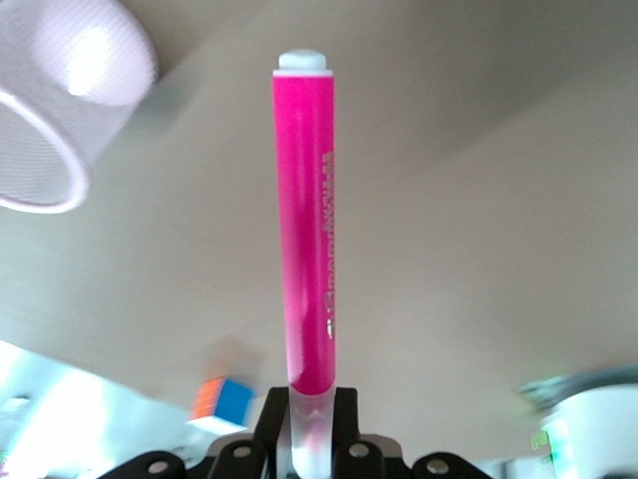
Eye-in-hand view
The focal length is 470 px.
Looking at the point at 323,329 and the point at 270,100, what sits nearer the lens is the point at 323,329.
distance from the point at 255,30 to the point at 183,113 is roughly 84 mm
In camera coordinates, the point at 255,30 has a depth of 251 mm.
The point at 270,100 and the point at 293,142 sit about 182 mm from each other.
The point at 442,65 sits 247 mm from the camera.
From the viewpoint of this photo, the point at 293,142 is 117 mm away.
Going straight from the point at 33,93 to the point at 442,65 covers 197 mm.
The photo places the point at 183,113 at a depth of 308 mm.
